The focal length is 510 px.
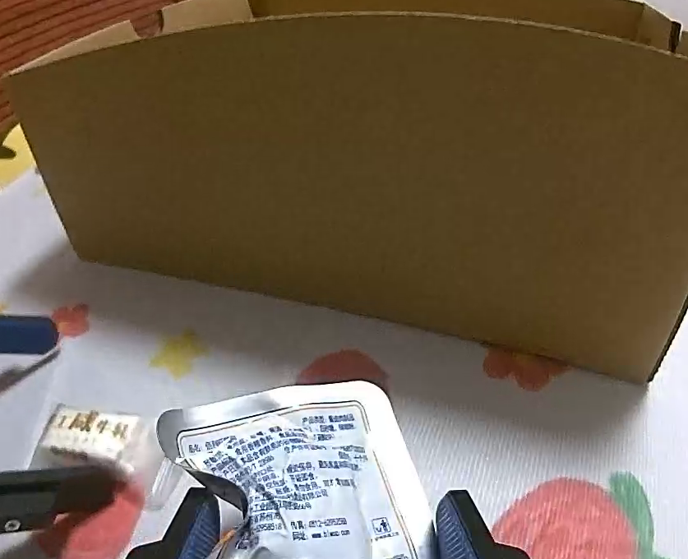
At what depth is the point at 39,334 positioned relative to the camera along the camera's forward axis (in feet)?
0.64

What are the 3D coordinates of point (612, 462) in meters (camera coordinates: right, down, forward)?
(0.092, 0.058, 0.146)

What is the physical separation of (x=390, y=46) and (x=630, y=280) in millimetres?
103

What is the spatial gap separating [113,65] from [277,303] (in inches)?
4.92

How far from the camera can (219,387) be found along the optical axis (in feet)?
0.61

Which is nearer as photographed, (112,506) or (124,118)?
(112,506)

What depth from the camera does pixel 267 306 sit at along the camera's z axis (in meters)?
0.22

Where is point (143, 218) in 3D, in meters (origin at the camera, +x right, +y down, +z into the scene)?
(-0.094, -0.032, 0.226)

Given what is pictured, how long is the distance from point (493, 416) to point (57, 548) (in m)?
0.16

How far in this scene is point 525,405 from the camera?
169 mm

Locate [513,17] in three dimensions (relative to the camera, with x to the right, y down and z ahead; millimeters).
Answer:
(116, -186, 305)

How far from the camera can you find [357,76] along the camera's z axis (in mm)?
143

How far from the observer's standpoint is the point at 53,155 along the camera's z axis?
0.22 m

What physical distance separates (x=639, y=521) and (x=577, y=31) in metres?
0.14

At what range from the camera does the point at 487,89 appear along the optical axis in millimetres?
130

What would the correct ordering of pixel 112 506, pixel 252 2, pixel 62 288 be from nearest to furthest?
pixel 112 506
pixel 62 288
pixel 252 2

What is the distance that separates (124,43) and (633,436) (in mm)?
232

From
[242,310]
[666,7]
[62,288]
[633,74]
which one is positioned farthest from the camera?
[666,7]

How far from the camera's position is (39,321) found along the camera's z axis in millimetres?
194

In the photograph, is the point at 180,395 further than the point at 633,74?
Yes

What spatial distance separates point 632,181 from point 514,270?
0.173 ft

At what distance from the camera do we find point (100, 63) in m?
0.17

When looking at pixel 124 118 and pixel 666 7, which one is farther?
pixel 666 7
